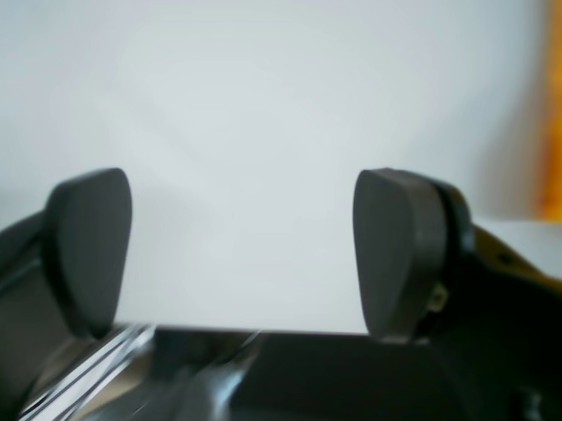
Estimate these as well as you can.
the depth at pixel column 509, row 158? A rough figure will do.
roughly 17cm
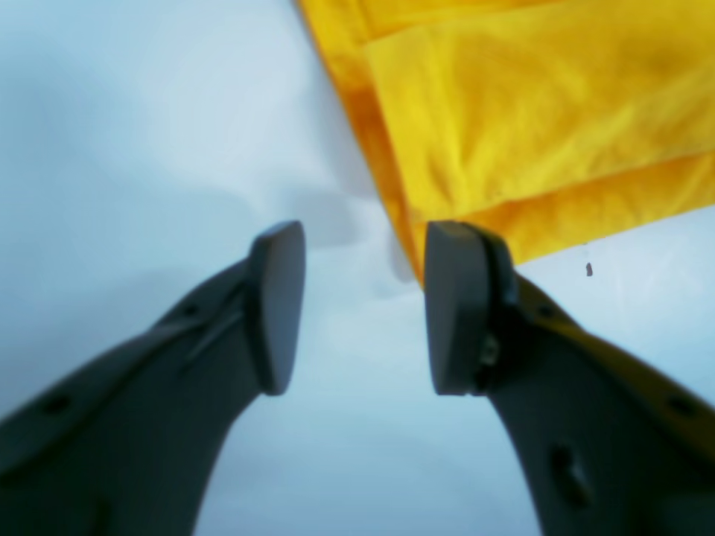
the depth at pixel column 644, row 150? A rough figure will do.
roughly 14cm
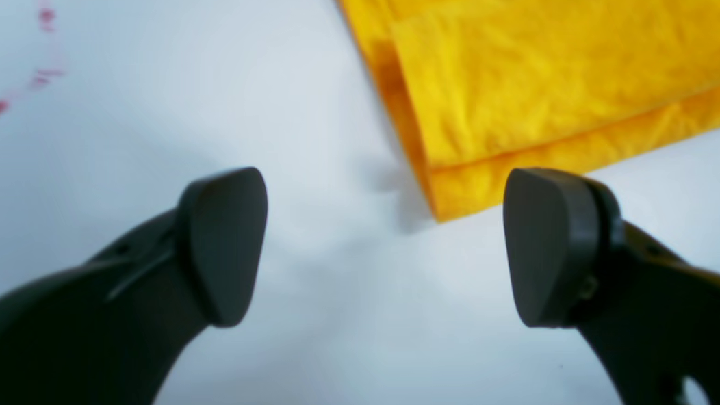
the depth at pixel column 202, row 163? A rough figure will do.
roughly 20cm
